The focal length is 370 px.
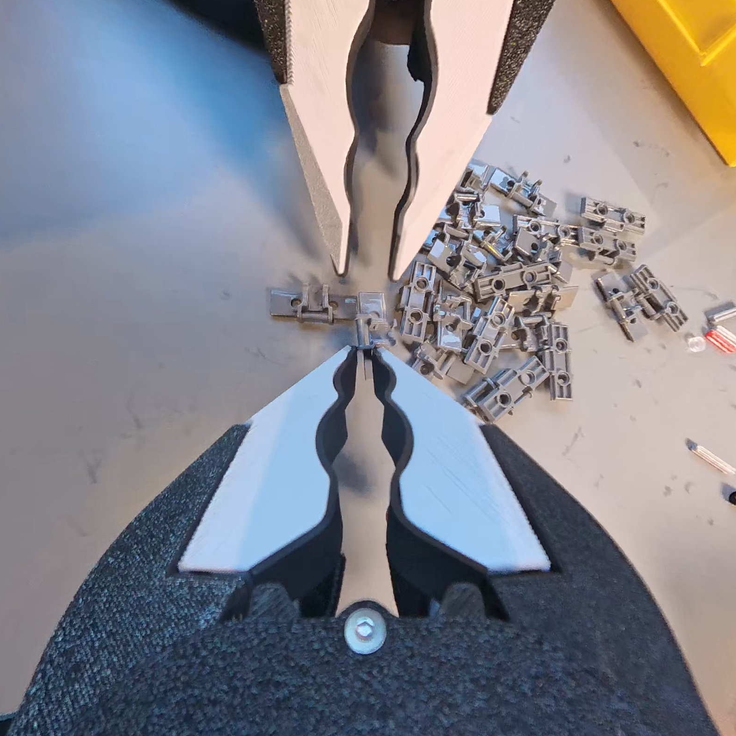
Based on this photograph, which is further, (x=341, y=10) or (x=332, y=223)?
(x=332, y=223)

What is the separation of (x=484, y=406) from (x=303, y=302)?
0.298ft

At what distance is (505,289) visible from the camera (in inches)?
7.11

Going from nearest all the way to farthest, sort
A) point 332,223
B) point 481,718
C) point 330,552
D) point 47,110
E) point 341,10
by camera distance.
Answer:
1. point 481,718
2. point 330,552
3. point 341,10
4. point 332,223
5. point 47,110

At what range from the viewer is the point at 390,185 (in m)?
0.192

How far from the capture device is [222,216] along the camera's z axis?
0.173 m

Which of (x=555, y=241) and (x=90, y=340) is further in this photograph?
(x=555, y=241)

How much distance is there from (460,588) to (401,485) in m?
0.023

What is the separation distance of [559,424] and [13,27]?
305mm

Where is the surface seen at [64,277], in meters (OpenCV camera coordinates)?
(-0.123, -0.036, 0.155)

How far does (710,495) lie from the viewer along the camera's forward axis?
18.4 cm

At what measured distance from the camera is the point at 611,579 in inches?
2.35

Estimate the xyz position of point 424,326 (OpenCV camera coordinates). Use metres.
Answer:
(0.026, -0.018, 0.170)

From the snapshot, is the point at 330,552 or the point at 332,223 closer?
the point at 330,552

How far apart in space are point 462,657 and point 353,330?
13.8 centimetres

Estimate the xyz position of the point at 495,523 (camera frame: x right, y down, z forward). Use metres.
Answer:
(0.024, 0.030, 0.069)

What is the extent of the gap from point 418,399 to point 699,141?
27.4cm

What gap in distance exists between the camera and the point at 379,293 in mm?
165

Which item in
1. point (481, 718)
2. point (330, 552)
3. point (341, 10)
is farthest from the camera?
point (341, 10)

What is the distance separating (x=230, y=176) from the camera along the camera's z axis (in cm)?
17.8

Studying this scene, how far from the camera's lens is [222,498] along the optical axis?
7.4 centimetres

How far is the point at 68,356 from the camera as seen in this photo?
14.8 centimetres

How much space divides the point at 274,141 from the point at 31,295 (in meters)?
0.124
